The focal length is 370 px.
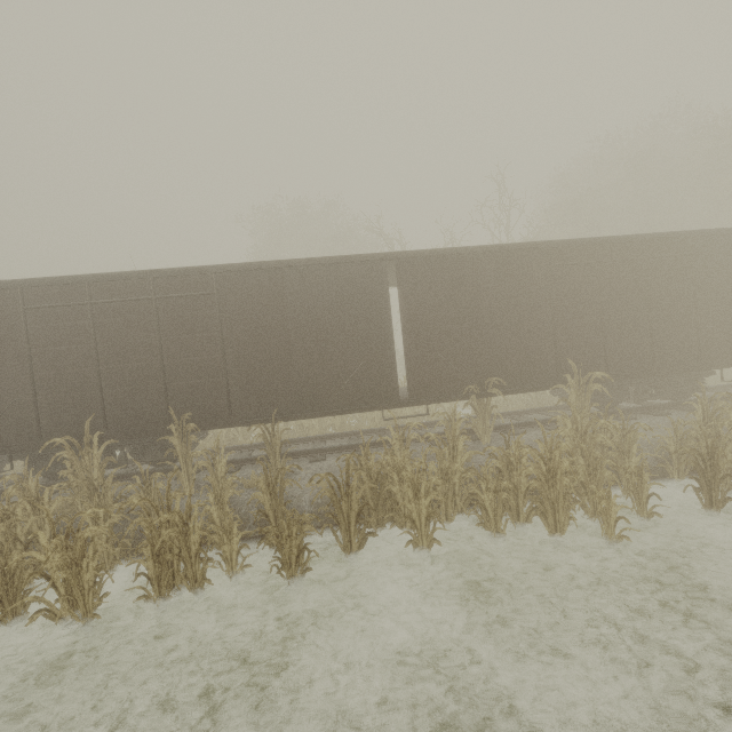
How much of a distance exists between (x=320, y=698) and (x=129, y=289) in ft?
26.7

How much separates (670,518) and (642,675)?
3825 millimetres

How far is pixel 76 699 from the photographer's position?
4168 millimetres

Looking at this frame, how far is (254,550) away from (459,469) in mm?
3966

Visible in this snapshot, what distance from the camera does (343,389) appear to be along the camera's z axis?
28.1 feet

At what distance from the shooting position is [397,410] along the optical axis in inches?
509

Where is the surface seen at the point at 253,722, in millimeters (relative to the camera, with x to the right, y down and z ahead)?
(-1137, 3597, 3695)

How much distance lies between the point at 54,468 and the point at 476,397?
9.97 m

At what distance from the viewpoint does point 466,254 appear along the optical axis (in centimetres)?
884

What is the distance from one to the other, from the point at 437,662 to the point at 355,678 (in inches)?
37.0

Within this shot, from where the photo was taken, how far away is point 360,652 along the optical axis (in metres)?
4.40

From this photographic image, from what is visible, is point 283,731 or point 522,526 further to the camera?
point 522,526

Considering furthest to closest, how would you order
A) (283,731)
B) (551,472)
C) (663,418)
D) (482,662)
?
(663,418), (551,472), (482,662), (283,731)

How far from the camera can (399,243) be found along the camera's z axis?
20.7 metres

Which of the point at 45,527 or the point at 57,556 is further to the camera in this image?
the point at 45,527

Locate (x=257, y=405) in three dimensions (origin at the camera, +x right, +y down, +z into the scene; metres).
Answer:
(-2.48, 0.90, 8.38)

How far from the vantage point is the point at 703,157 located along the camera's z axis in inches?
771

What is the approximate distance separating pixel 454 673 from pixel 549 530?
285cm

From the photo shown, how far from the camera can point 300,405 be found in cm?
846

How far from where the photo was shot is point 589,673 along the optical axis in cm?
381

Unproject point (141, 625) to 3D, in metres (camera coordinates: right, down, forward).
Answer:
(-3.24, 3.73, 5.27)

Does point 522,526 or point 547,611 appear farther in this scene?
point 522,526

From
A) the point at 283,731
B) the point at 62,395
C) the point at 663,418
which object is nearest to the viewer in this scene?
the point at 283,731
